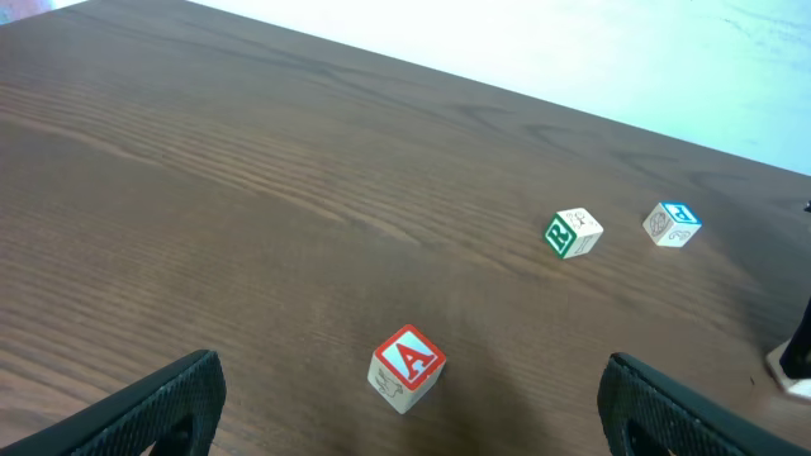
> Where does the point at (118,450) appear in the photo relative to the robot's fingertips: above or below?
Below
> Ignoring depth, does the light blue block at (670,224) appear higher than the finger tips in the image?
Yes
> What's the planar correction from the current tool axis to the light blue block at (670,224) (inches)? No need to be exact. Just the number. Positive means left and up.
[-9, -3]
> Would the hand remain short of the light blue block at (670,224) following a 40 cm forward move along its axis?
No
